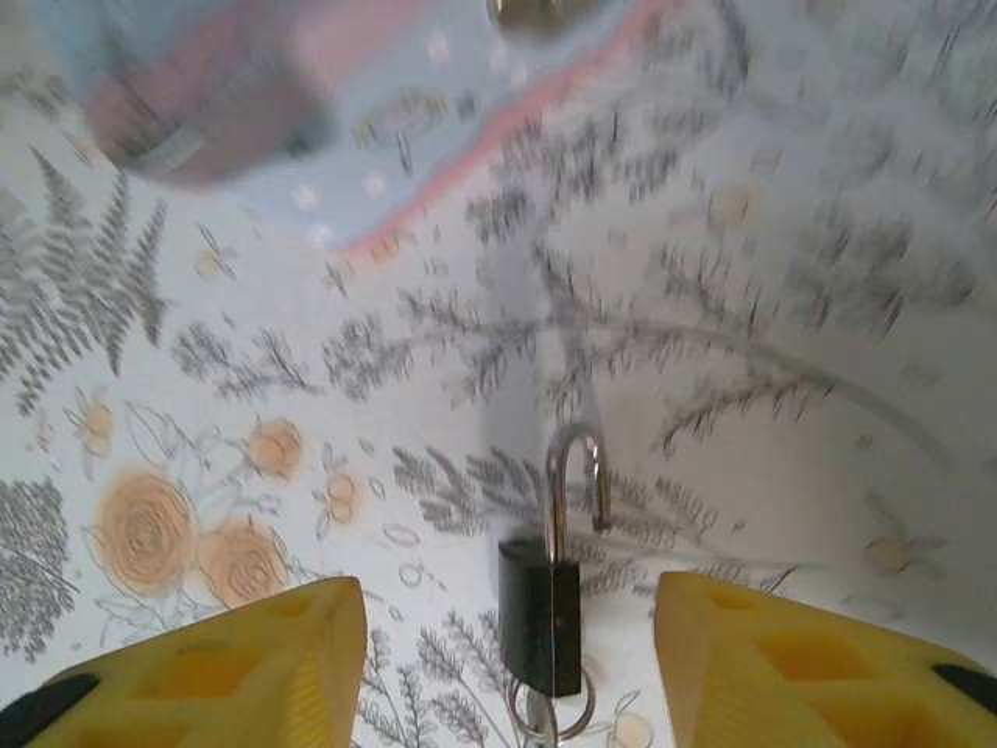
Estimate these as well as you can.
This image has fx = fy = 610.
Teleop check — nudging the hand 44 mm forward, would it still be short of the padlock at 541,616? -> No.
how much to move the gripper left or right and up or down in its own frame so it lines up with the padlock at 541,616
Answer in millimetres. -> 8 mm right, then 36 mm down.
